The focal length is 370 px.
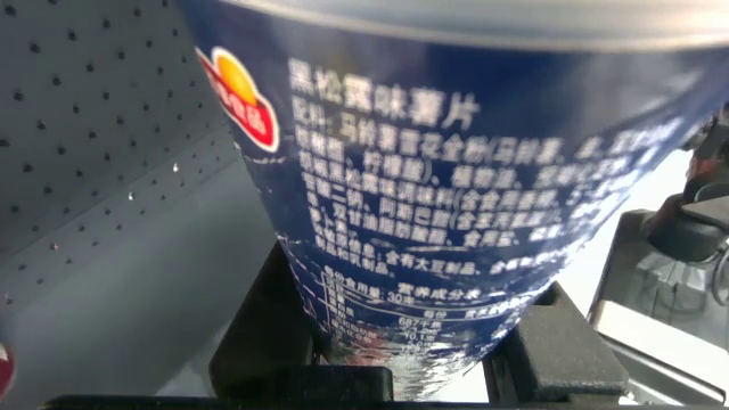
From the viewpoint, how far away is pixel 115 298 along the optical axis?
324mm

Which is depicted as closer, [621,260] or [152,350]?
[152,350]

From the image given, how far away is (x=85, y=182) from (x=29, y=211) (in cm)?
4.3

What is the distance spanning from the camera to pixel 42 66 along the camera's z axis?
25.2cm

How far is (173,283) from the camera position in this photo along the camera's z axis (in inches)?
13.36

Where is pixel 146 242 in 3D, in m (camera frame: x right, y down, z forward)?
(-0.215, 0.033, 0.364)

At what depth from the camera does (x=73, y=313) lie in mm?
311

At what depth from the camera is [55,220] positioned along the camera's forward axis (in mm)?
303

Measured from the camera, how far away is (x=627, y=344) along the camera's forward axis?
475mm

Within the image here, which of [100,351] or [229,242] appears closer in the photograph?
[100,351]

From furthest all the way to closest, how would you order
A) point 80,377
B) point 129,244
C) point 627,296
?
1. point 627,296
2. point 129,244
3. point 80,377

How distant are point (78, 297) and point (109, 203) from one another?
0.281ft

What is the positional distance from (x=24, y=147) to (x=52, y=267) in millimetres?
111

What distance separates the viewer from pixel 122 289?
1.081ft

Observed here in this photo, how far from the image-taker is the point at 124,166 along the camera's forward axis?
334mm

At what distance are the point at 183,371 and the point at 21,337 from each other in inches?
5.25

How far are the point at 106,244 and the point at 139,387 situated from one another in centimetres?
14.0

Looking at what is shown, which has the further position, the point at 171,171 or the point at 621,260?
the point at 621,260

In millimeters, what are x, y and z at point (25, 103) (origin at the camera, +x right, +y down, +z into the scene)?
(-233, -72, 253)

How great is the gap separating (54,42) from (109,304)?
0.683ft

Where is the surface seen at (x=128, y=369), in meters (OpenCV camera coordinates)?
(-0.187, 0.127, 0.291)

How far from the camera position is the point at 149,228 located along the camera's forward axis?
1.230 ft

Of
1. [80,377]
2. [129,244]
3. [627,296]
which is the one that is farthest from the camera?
[627,296]
